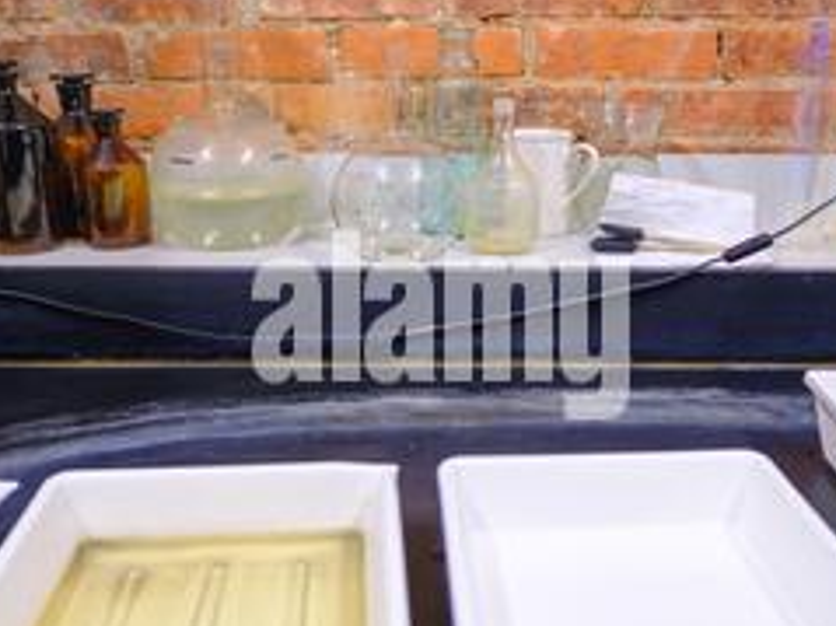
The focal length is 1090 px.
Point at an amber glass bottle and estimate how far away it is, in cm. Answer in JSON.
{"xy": [75, 138], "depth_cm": 123.1}
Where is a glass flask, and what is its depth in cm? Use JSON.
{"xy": [225, 145], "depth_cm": 125.9}
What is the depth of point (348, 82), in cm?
134.6
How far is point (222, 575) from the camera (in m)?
0.756
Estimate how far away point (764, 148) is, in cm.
137.2
